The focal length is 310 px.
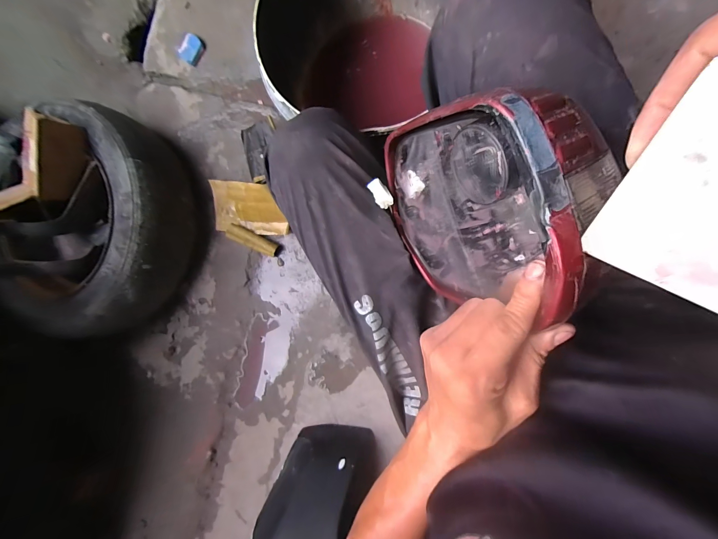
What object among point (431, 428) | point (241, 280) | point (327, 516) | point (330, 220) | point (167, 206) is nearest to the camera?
point (431, 428)

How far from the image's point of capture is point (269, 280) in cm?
83.4

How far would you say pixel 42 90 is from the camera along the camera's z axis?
1172mm

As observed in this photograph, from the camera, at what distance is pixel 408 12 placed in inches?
21.17

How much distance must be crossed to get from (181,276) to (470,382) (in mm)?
861

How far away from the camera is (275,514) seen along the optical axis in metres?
0.674

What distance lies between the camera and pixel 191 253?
0.850m

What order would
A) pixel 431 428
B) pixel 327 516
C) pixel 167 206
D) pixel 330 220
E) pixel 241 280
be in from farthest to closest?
pixel 241 280 > pixel 167 206 > pixel 327 516 > pixel 330 220 > pixel 431 428

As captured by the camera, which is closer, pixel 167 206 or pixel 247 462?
pixel 167 206

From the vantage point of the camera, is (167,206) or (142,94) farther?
(142,94)

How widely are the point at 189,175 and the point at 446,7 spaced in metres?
0.781

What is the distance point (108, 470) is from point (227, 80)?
127.6 cm

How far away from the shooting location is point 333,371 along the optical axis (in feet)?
2.666

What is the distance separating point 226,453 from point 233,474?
0.217 ft

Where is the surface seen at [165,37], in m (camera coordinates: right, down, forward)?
(-0.551, -0.661, 0.895)

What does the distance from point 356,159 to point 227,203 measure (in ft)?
1.937

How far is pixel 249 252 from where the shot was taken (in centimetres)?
83.4

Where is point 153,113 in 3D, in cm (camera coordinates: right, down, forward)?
(-58.1, -44.1, 88.7)

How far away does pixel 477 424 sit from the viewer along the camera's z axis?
8.37 inches

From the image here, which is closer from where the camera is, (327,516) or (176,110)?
(327,516)

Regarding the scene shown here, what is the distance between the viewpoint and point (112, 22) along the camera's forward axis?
994 millimetres

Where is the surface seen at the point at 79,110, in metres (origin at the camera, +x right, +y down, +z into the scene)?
(-0.638, -0.363, 0.717)

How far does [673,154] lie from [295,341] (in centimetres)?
79.9
